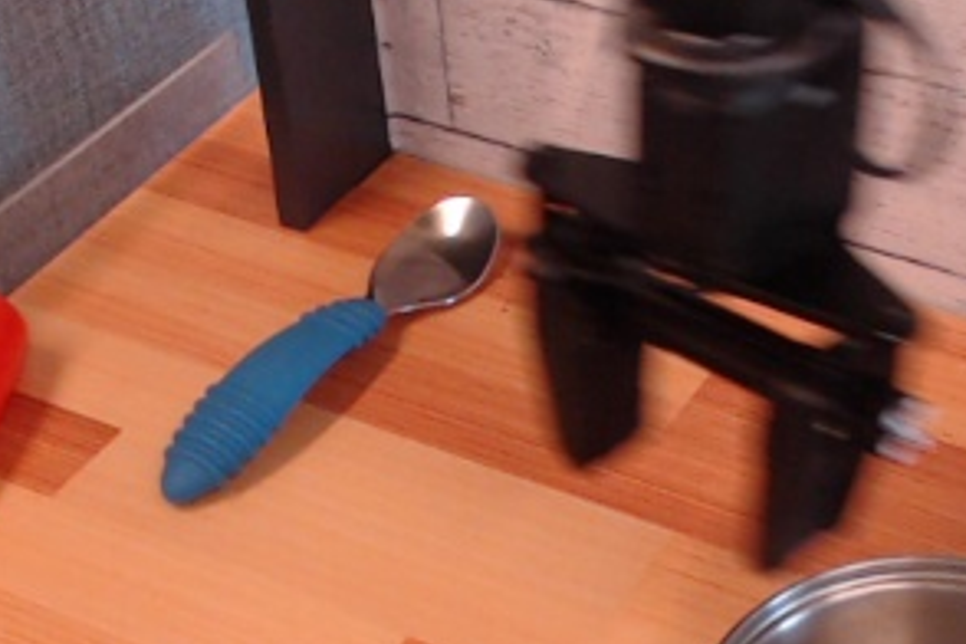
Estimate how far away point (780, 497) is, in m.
0.417
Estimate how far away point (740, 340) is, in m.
0.416
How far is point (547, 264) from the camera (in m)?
0.433
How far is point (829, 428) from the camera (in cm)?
40.3
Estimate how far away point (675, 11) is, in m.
0.378
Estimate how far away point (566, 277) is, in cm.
43.2
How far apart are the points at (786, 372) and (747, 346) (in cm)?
1.5
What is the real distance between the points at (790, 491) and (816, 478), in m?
0.007
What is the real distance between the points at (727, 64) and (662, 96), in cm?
2.4
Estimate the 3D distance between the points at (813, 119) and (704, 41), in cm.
3.2
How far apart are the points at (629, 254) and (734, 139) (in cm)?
6.3
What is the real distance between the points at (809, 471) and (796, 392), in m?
0.018
